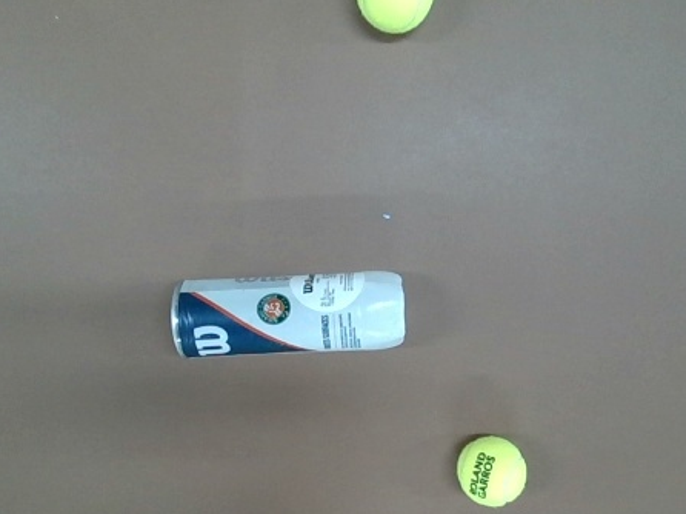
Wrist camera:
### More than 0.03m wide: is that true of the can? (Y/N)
Y

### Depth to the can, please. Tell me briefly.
0.539m, roughly.

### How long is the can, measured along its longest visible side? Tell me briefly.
Probably 0.210m.

